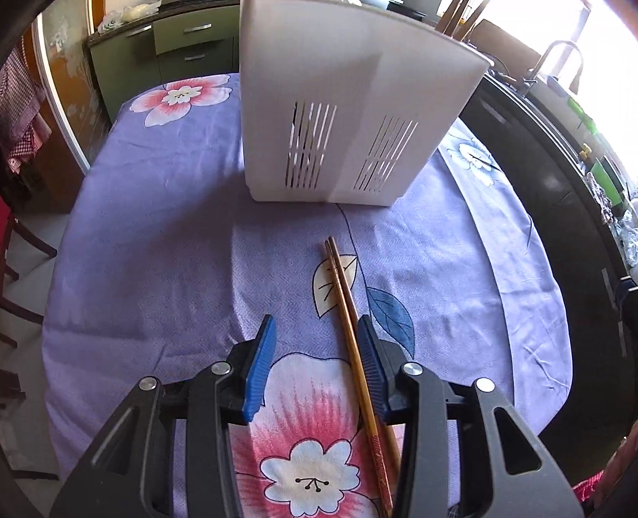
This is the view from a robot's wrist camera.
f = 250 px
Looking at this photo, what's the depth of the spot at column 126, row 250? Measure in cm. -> Close to 15.8 cm.
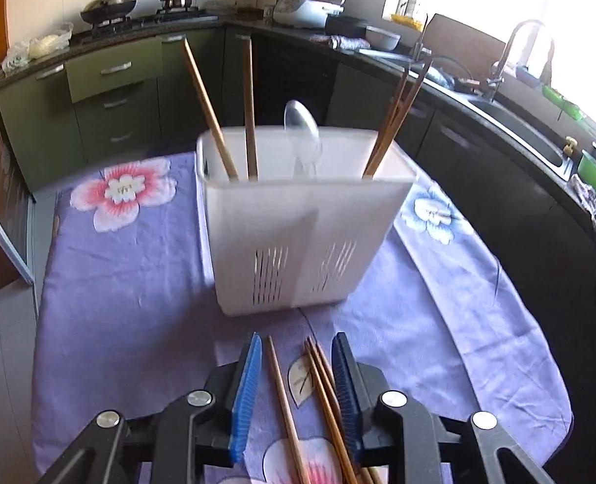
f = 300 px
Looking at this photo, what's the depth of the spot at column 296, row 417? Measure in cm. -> Close to 22.0 cm.
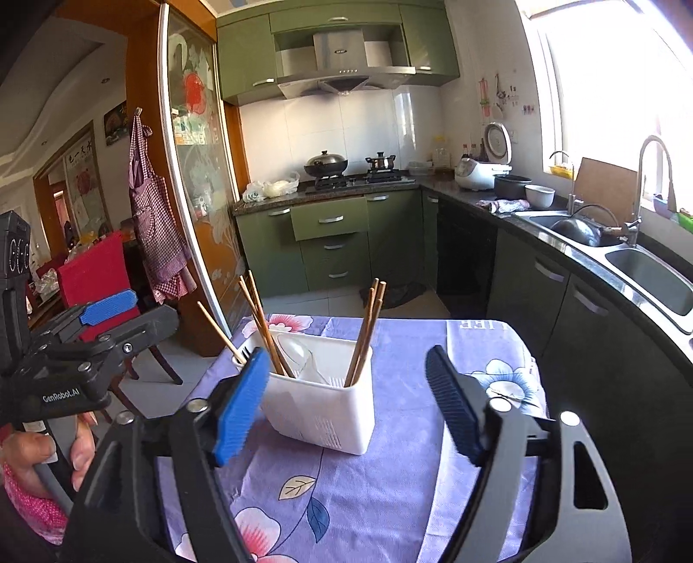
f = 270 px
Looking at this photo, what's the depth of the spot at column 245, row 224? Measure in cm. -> Close to 170.7 cm.
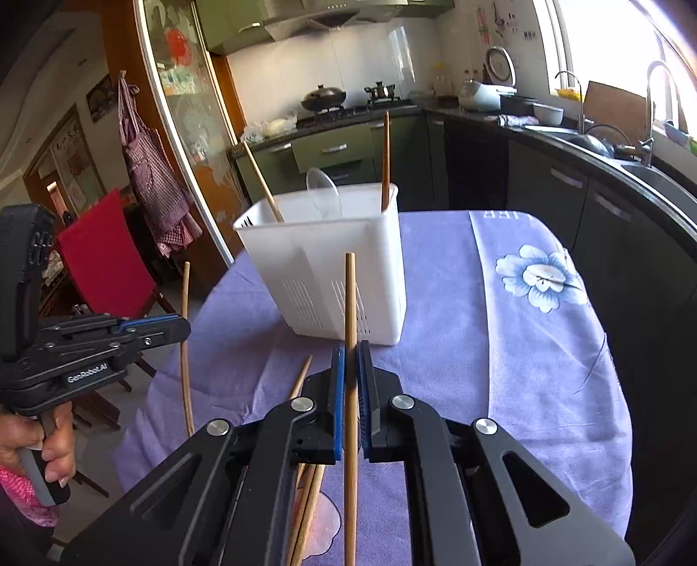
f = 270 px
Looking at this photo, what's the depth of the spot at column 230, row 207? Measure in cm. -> Close to 145.2 cm.
